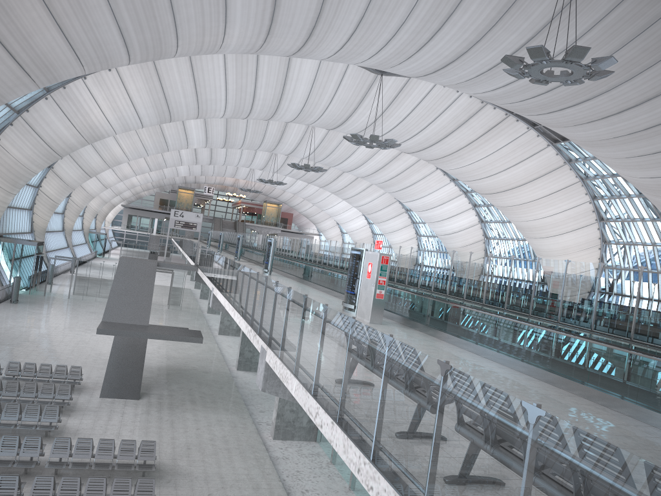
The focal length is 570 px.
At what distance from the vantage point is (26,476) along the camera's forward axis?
47.0 feet

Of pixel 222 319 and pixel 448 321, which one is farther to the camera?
pixel 222 319

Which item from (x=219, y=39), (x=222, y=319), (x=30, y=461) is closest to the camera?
(x=30, y=461)

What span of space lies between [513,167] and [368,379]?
45249 mm

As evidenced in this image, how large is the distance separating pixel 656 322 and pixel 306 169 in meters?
48.5

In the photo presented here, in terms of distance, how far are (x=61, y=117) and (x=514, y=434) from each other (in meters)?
40.4

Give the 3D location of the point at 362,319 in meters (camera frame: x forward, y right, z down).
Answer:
(15.07, 0.84, 1.88)

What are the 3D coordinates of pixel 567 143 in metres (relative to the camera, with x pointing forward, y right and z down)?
(43.01, 17.77, -7.83)

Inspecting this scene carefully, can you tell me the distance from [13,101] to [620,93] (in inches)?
1313

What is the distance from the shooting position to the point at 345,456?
536 centimetres

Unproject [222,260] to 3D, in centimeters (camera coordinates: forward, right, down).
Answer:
(1759, -332, 39)

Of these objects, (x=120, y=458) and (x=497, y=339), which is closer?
(x=497, y=339)

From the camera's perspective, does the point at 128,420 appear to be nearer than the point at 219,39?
Yes

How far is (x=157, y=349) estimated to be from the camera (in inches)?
1224

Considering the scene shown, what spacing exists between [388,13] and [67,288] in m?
39.3

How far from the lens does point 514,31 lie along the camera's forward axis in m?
25.8

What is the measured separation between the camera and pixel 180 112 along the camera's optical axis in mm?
42346

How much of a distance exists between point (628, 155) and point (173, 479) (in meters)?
31.1

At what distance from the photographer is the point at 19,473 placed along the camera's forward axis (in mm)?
14397

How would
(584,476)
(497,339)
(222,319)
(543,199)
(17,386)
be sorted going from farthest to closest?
1. (543,199)
2. (222,319)
3. (17,386)
4. (497,339)
5. (584,476)

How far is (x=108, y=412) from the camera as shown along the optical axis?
19916 mm

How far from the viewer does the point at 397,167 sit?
208ft

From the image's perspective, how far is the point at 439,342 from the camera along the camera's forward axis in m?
12.8
